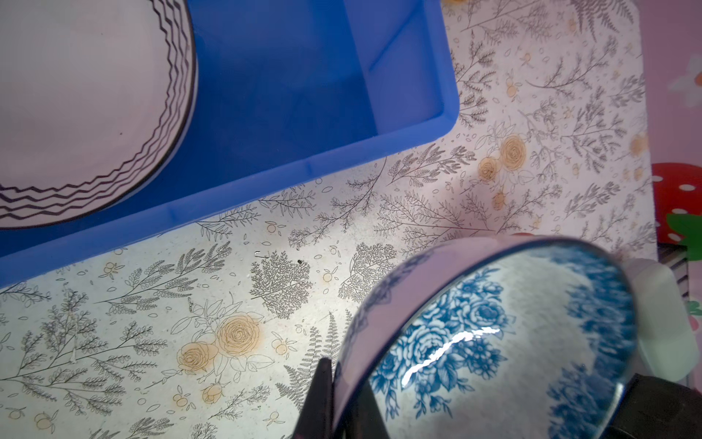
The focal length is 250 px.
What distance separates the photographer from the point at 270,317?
0.794ft

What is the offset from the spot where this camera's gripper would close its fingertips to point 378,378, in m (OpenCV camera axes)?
(0.019, 0.014, 0.021)

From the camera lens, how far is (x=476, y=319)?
12.4 cm

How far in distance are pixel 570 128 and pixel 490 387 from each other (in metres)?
0.35

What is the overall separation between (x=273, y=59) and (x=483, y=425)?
277 millimetres

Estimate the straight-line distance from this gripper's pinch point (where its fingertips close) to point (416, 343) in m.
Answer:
0.05

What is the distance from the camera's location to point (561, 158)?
0.32m

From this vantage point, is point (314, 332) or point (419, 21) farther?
point (314, 332)

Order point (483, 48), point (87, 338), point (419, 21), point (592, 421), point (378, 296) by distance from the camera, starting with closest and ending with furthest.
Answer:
1. point (378, 296)
2. point (592, 421)
3. point (419, 21)
4. point (87, 338)
5. point (483, 48)

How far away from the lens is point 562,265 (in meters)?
0.09

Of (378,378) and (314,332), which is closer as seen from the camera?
(378,378)

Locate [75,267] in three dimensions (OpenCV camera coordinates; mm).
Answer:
(-214, 28, 198)

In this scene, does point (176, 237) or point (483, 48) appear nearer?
point (176, 237)

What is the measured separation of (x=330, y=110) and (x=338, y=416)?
0.22m

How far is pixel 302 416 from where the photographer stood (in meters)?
0.07

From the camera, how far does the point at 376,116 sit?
0.24 meters

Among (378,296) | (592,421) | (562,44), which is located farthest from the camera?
(562,44)

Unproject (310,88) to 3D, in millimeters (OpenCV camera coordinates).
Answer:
(-28, -120, 224)

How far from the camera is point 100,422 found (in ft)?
0.70

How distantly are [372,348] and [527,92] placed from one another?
14.30 inches

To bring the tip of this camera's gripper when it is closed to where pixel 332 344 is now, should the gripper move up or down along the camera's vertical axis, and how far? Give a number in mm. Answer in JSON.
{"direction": "down", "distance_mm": 62}

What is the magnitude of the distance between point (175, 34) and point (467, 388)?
264mm

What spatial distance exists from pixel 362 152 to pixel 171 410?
0.899 feet

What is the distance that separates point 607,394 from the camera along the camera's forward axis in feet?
0.33

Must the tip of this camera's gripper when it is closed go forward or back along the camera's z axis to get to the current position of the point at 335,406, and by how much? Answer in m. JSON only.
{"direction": "back", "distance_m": 0.027}

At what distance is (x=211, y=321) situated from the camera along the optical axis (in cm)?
22.8

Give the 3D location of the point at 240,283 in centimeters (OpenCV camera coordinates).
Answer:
(-9.4, 4.7, 23.2)
